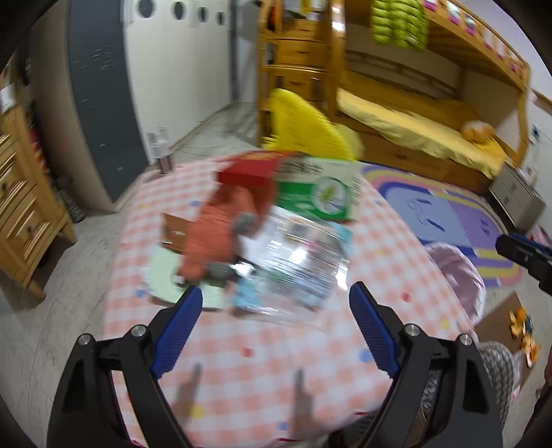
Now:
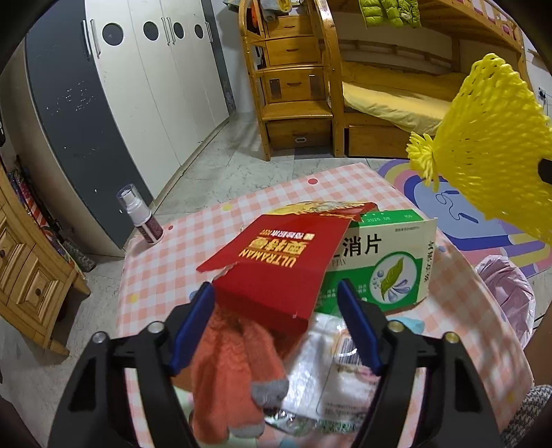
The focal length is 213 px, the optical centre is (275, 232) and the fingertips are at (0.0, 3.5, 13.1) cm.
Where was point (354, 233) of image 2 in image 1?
[303, 160]
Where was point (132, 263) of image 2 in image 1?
[145, 186]
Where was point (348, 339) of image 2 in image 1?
[296, 223]
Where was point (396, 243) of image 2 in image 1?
[331, 173]
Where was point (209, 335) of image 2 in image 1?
[207, 209]
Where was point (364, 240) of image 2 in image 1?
[310, 166]
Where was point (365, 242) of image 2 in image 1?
[311, 167]
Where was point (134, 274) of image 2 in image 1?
[146, 192]
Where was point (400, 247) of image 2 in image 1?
[333, 175]
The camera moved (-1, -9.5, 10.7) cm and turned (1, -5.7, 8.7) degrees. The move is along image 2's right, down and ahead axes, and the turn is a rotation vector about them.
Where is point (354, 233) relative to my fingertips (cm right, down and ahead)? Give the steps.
Match in image 1: (303, 160)
Lens distortion: too large to triangulate
Depth by eye ≈ 15.3 cm
Right of the camera ≈ 6.0 cm
Down from the camera ≈ 0.0 cm
From the fingertips = (right, down, depth) − fingertips = (6.0, 0.0, 15.3) − (0.0, 3.5, 13.1) = (6.0, -3.5, 2.2) cm
If I closed now, would that point be between the fingertips? no
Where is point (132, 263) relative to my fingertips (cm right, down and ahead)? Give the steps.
Match in image 1: (145, 186)
Lens distortion: too large to triangulate
Depth by eye ≈ 27.2 cm
Right of the camera ≈ -21.9 cm
Down from the camera ≈ 4.7 cm
From the fingertips = (right, down, depth) − fingertips = (-21.9, 4.7, 27.2) − (0.0, 3.5, 13.1) = (-21.9, 1.2, 14.1) cm
If I closed now, would that point be between the fingertips? no
